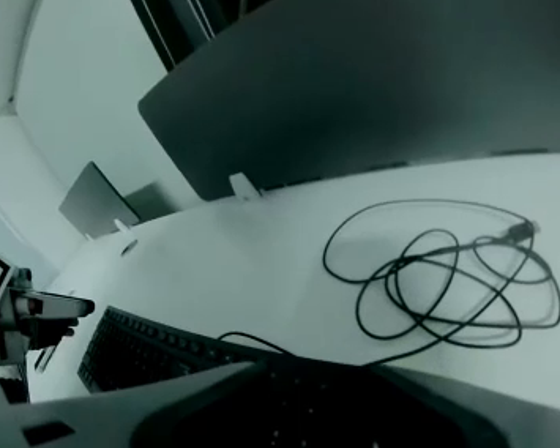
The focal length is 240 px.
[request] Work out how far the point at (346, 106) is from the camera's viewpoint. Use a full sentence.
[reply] The point at (346, 106) appears at a camera distance of 270 mm.
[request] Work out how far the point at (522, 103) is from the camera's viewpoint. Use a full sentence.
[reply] The point at (522, 103) appears at a camera distance of 166 mm.
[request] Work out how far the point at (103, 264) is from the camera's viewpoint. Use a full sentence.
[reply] The point at (103, 264) appears at a camera distance of 682 mm.
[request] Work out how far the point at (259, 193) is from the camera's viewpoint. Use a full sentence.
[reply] The point at (259, 193) appears at a camera distance of 445 mm.
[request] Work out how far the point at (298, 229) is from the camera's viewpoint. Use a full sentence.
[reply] The point at (298, 229) appears at a camera distance of 308 mm.
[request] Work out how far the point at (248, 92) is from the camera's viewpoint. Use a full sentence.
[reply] The point at (248, 92) appears at a camera distance of 308 mm.
